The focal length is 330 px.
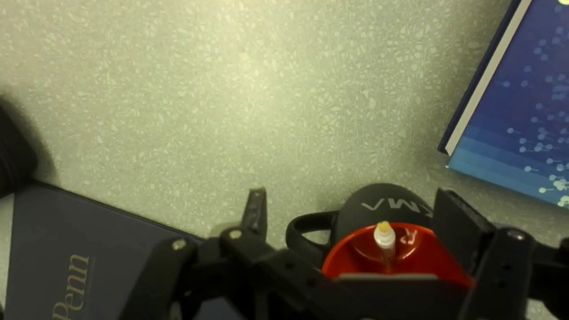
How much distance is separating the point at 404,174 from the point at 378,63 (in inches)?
3.47

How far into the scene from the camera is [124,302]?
1.142 feet

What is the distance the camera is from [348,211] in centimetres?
22.5

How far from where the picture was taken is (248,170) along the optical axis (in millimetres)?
286

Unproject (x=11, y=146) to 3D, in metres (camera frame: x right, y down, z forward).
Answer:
(-0.254, -0.014, 0.302)

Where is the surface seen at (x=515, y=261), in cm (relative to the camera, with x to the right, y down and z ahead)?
(6.6, 2.9, 9.5)

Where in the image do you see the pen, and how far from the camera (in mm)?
(385, 235), 165 mm

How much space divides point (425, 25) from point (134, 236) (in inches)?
12.52

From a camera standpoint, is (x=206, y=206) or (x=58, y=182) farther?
(x=58, y=182)

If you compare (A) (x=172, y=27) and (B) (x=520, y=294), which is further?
(A) (x=172, y=27)

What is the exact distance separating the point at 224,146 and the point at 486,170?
0.20 m

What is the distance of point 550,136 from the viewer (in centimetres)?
19.7

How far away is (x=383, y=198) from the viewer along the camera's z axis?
218 millimetres

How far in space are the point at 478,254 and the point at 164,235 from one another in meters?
0.28

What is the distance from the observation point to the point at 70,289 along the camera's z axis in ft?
1.17

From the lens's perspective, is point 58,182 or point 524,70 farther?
point 58,182

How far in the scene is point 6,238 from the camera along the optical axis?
37.9 centimetres

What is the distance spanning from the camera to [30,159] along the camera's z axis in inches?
12.54
